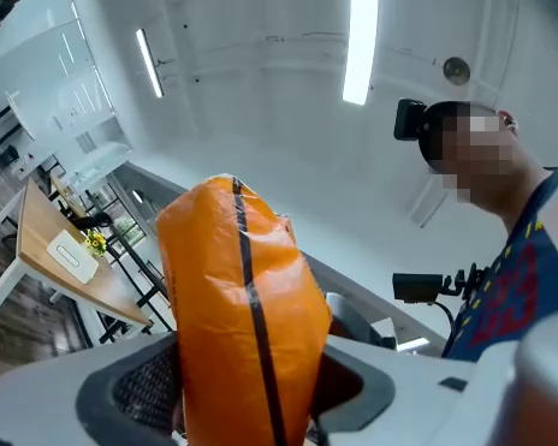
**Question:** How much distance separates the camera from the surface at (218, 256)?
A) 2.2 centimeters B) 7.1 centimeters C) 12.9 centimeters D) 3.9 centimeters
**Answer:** B

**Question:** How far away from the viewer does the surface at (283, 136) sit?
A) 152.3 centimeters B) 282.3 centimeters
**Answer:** B

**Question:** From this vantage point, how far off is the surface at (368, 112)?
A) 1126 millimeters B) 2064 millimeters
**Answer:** B

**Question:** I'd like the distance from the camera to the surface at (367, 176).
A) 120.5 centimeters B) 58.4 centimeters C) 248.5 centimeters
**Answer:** C

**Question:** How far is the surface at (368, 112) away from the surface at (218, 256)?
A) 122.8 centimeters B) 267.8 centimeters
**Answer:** B

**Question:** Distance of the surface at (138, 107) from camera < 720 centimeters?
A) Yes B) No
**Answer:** A

